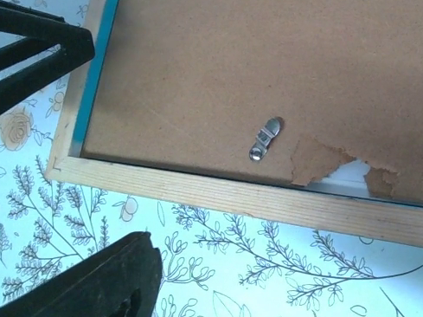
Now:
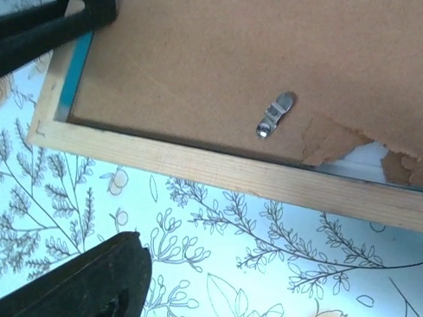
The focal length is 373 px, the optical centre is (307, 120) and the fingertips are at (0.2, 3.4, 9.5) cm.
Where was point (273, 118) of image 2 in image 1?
[263, 142]
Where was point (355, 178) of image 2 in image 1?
[340, 195]
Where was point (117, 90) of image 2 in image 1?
[123, 124]
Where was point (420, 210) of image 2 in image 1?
[400, 222]
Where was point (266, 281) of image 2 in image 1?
[267, 296]
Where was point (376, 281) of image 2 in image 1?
[368, 291]
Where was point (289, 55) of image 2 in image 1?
[275, 83]
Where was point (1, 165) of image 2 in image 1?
[24, 199]
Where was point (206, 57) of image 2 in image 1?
[201, 89]
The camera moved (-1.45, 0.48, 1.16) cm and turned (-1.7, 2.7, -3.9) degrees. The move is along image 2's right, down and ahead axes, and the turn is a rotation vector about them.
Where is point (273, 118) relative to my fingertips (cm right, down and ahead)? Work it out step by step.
In image 1: (263, 142)
Lens distortion: small
With the camera's turn undone = (263, 142) rotated by (1.7, -2.7, 3.9) degrees = (244, 127)
Shift in x = 244 - 273 = -29 px
Pixels from centre = 244 - 307 = -63 px
Depth = (focal length · move right - pixels from centre · move ahead) / shift = (373 · (-1.45) - (-63) · 1.16) / (-29) = (-540.85 - (-73.08)) / (-29) = -467.77 / (-29) = 16.1 cm
Right of the camera = (x - centre x) · depth / focal length = (273 - 307) · 16.1 / 373 = -1.5 cm
Down from the camera = (y - centre y) · depth / focal length = (118 - 120) · 16.1 / 373 = -0.1 cm
From the fingertips = (right, down, depth) - fingertips = (-1.5, -0.1, 16.1) - (0.2, 3.4, 9.5) = (-1.7, -3.5, 6.6) cm
Between the fingers? no
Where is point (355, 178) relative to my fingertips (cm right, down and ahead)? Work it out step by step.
In image 1: (340, 195)
Lens distortion: small
With the camera's turn undone = (340, 195) rotated by (1.7, -2.7, 3.9) degrees = (317, 185)
Shift in x = 317 - 355 = -38 px
Pixels from centre = 317 - 307 = 10 px
Depth = (focal length · move right - pixels from centre · move ahead) / shift = (373 · (-1.45) - 10 · 1.16) / (-38) = (-540.85 - 11.6) / (-38) = -552.45 / (-38) = 14.5 cm
Right of the camera = (x - centre x) · depth / focal length = (355 - 307) · 14.5 / 373 = 1.9 cm
Down from the camera = (y - centre y) · depth / focal length = (178 - 120) · 14.5 / 373 = 2.3 cm
From the fingertips = (right, down, depth) - fingertips = (1.9, 2.3, 14.5) - (0.2, 3.4, 9.5) = (1.7, -1.1, 5.0) cm
Between the fingers? no
